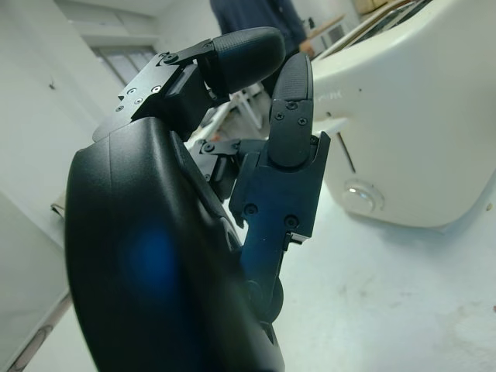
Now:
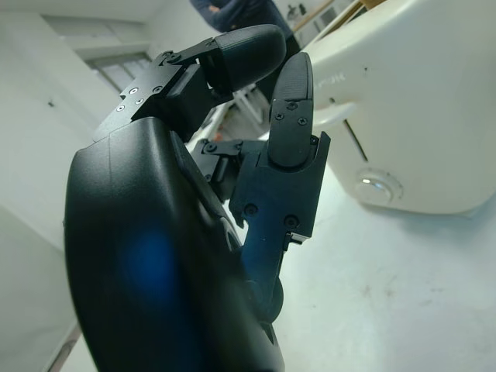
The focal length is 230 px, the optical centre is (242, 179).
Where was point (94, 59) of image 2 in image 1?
[100, 46]
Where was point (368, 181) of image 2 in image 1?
[354, 191]
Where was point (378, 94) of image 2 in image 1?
[369, 113]
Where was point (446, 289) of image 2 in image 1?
[415, 294]
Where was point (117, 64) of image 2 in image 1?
[122, 55]
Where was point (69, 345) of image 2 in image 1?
[44, 330]
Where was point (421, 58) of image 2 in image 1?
[408, 86]
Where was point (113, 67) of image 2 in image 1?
[118, 56]
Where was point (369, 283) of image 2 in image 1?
[346, 284]
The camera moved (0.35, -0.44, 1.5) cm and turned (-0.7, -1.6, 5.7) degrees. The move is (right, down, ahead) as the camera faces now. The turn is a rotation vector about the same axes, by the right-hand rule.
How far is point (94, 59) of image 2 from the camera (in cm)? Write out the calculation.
Match in image 1: (100, 46)
Lens distortion: small
Without the rotation = (100, 46) rotated by (0.7, 1.6, -5.7) degrees = (95, 59)
Shift in x = 95 − 94 = 1 px, too small to triangulate
Depth ≈ 243.2 cm
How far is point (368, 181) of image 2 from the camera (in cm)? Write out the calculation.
Match in image 1: (354, 191)
Lens distortion: small
Without the rotation = (354, 191) rotated by (0.7, 1.6, -5.7) degrees = (363, 177)
Shift in x = 363 − 368 = -5 px, too small to triangulate
Depth ≈ 19.2 cm
